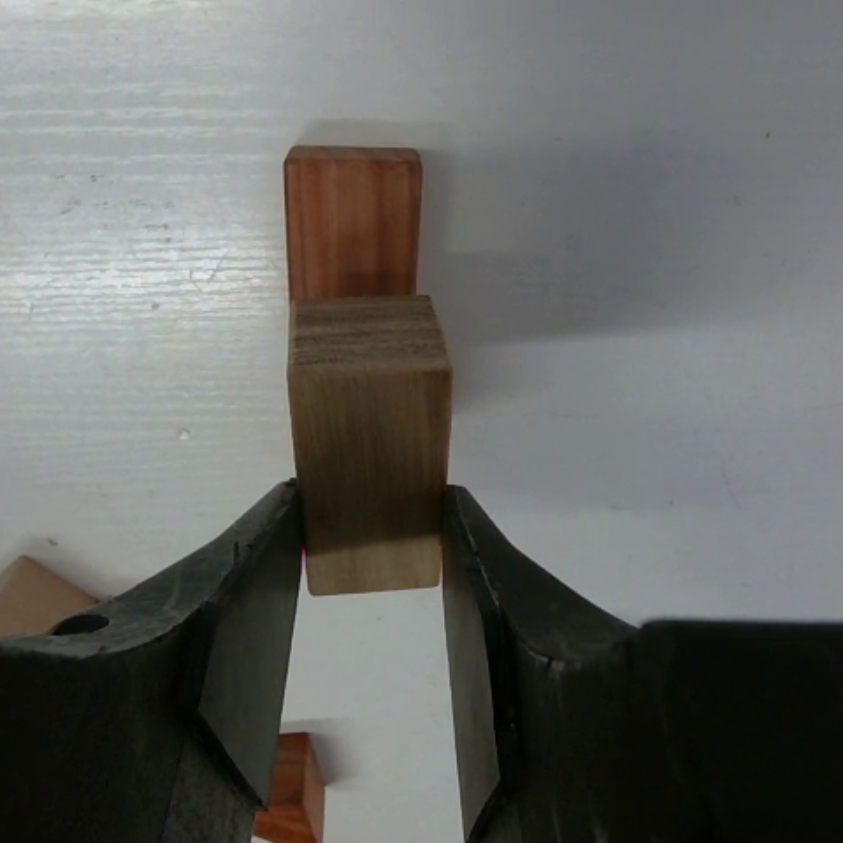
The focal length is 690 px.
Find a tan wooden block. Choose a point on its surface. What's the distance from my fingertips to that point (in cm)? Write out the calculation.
Where the fingertips would meet: at (372, 503), depth ≈ 14.9 cm
Tan wooden block: at (369, 360), depth ≈ 12.7 cm
Ahead = object depth - fingertip depth = 12.7 - 14.9 = -2.2 cm
Right of the fingertips ≈ 0.0 cm
Down from the fingertips ≈ -2.9 cm
Total distance = √(ahead² + right² + down²) = √((-2.2)² + 0.0² + (-2.9)²) = 3.6 cm
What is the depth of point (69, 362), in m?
0.184
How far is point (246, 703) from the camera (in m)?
0.096
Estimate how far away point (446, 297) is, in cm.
17.7
